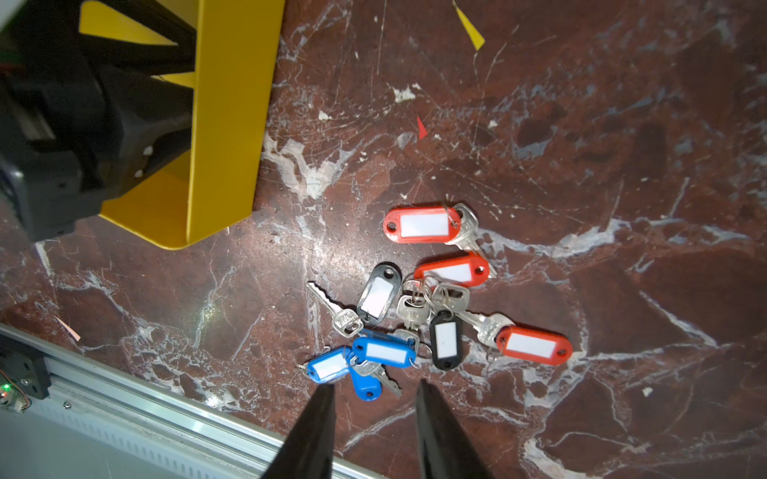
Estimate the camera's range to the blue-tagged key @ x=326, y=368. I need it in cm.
22.9 cm, roughly.

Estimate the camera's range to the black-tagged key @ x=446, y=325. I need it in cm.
19.1 cm, roughly.

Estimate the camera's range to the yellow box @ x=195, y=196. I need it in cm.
13.6 cm, roughly.

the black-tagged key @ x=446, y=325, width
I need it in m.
Close to 0.022 m.

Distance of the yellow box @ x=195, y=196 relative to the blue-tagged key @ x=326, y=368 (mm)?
Close to 161 mm.

